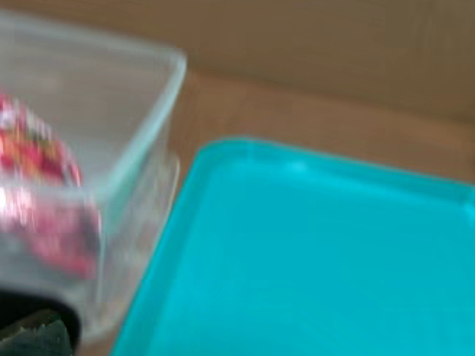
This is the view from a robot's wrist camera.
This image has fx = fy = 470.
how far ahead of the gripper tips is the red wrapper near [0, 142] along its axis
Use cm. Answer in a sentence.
Looking down the gripper's axis, the fingertips are behind the red wrapper near [0, 142] by 19.8 centimeters.
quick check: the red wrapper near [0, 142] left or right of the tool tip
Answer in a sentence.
To bring the tool in line with the red wrapper near [0, 142], nudge it left.
